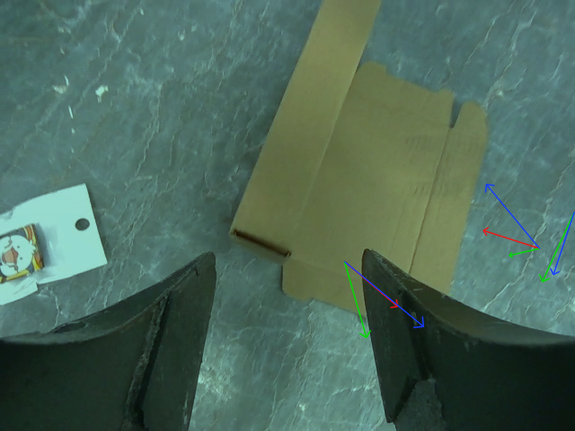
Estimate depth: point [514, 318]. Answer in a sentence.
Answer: The distance from the camera to point [514, 318] is 22.7 centimetres.
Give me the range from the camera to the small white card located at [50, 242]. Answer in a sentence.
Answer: The small white card located at [50, 242] has a depth from the camera of 20.0 centimetres.
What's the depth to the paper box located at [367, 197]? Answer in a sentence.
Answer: From the viewpoint of this photo, the paper box located at [367, 197] is 23.1 centimetres away.
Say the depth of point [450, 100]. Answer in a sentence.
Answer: Point [450, 100] sits 24.9 centimetres from the camera.
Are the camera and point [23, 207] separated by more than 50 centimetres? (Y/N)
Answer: N
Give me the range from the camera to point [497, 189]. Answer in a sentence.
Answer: Along the camera's viewing axis, point [497, 189] is 24.2 centimetres out.
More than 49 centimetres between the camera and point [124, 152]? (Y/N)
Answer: N
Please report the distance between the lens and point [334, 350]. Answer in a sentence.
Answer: Point [334, 350] sits 21.3 centimetres from the camera.
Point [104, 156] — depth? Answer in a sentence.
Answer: From the viewpoint of this photo, point [104, 156] is 21.9 centimetres away.
